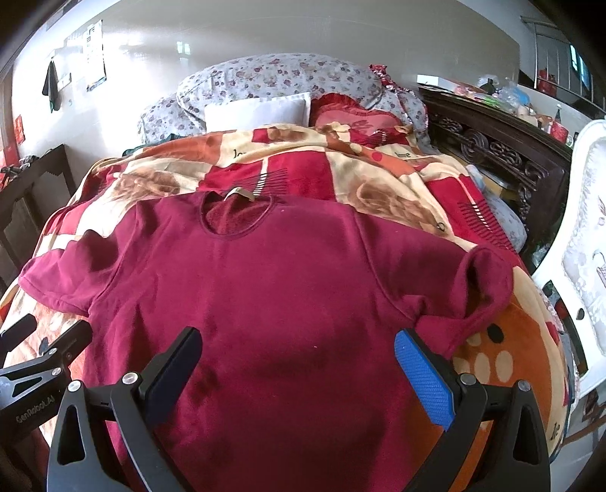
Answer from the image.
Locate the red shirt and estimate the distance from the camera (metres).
(265, 288), 0.22 meters

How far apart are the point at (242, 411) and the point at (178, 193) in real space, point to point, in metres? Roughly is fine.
Roughly 0.38 meters.

